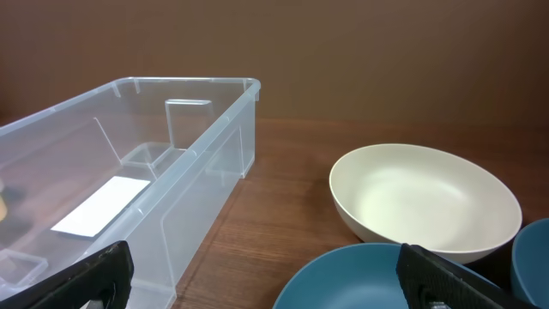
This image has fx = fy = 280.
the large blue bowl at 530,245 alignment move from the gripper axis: right: 24.6 centimeters, down: 11.8 centimeters
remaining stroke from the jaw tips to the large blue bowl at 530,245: 13.3 centimeters
